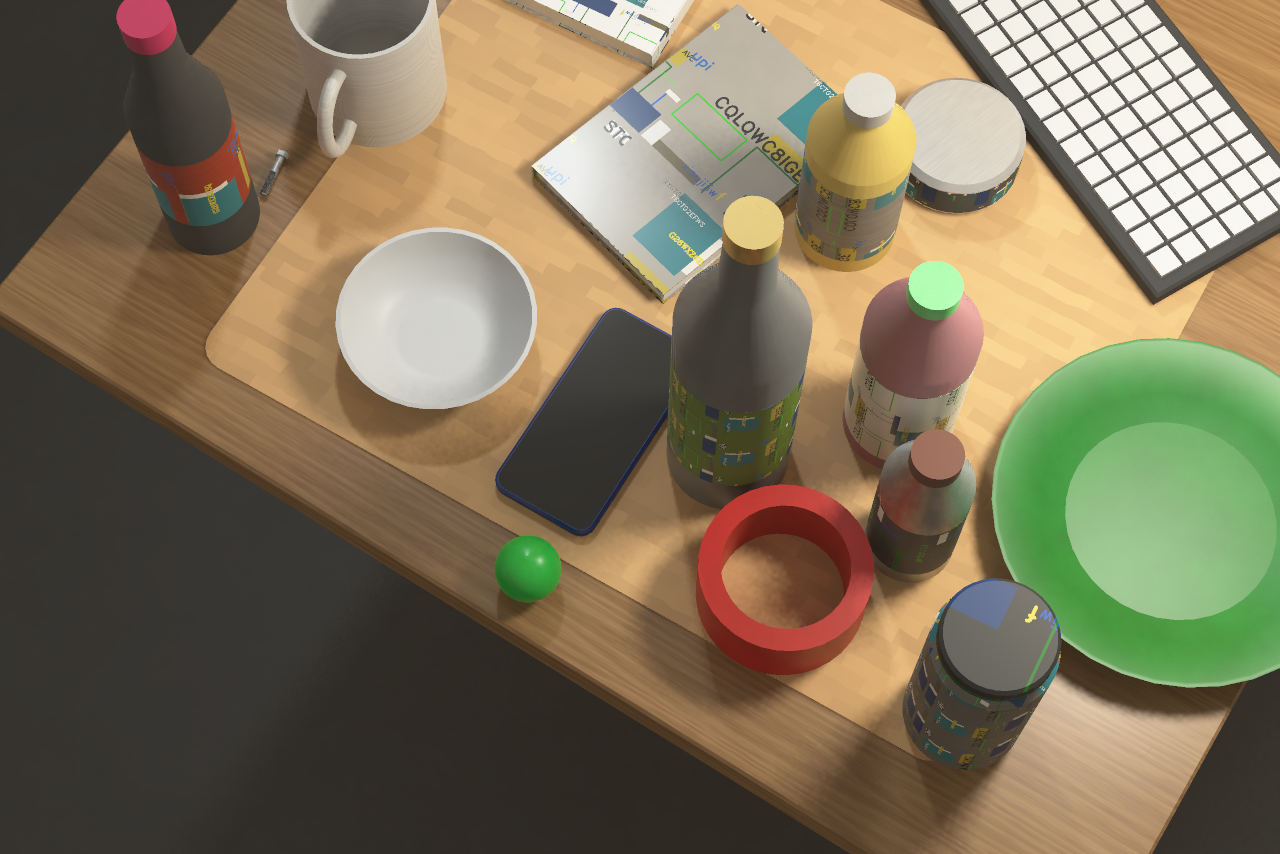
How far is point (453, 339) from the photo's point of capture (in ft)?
4.688

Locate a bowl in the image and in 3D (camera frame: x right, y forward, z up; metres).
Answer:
[436,318], at (-0.128, 1.435, 0.068)

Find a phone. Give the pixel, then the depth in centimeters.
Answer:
(592, 425), 140.2 centimeters

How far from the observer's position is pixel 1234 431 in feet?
4.610

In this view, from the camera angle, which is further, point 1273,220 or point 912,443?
point 1273,220

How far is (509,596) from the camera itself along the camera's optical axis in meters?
1.352

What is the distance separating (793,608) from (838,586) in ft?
0.101

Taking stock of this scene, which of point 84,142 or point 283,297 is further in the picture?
point 84,142

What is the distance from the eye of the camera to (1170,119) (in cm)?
147.9

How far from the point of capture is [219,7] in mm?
2599

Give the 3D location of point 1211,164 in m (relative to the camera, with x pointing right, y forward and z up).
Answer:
(0.368, 1.468, 0.169)

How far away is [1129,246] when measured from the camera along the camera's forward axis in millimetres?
1446

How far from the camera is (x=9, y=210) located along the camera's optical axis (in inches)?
98.28

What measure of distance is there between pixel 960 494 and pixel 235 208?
48.7cm

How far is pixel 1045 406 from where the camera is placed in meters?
1.396

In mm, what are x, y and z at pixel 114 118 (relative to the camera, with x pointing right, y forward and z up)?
(-586, 2542, 344)

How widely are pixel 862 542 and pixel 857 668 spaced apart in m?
0.078

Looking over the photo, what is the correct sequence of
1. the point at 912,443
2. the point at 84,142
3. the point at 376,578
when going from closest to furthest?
the point at 912,443
the point at 376,578
the point at 84,142

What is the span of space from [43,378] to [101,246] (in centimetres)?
100.4
